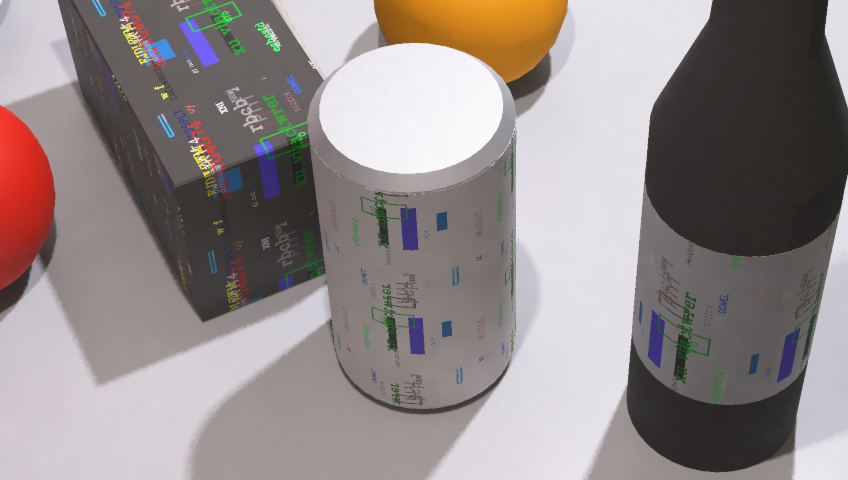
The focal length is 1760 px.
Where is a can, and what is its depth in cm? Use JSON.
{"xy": [418, 221], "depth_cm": 54.6}
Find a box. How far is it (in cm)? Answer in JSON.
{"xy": [208, 136], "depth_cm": 61.3}
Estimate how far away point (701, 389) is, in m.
0.571
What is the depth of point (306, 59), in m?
0.637
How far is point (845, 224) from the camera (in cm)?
67.5
